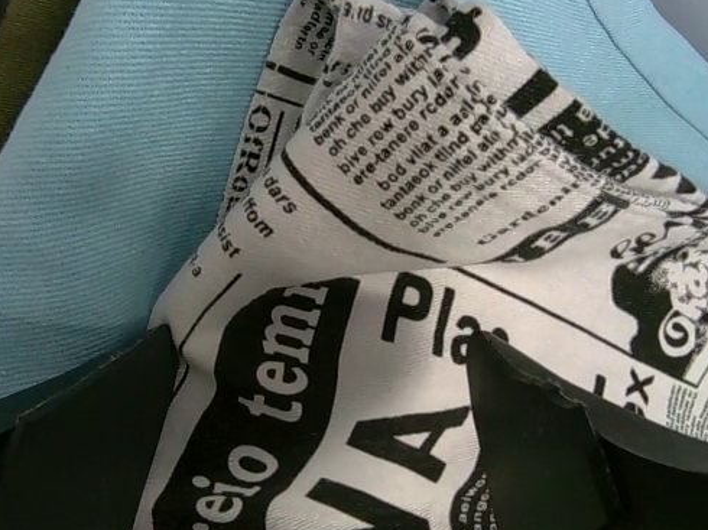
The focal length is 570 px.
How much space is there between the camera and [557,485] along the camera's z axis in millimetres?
87

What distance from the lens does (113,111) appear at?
12.0 cm

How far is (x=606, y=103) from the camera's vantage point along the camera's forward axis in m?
0.227

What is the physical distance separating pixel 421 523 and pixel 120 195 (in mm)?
132

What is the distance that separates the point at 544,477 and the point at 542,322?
10.8cm

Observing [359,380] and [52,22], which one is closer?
[52,22]

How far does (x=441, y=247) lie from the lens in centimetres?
15.3

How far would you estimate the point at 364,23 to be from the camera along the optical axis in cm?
13.6

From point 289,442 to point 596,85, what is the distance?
0.174m

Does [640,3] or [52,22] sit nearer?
[52,22]

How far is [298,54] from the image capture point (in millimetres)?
141

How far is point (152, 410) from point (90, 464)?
0.032 meters

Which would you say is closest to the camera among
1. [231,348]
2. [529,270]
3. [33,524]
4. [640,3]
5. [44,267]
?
[33,524]

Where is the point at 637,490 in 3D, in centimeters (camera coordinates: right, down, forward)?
(3.2, 2.6, 6.4)

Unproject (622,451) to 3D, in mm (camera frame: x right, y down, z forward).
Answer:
(34, 24, 71)

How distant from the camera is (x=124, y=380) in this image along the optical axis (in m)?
0.114

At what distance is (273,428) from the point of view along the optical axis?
0.504 ft

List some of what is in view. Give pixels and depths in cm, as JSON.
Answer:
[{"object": "folded cloth", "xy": [97, 169], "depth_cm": 12.1}]
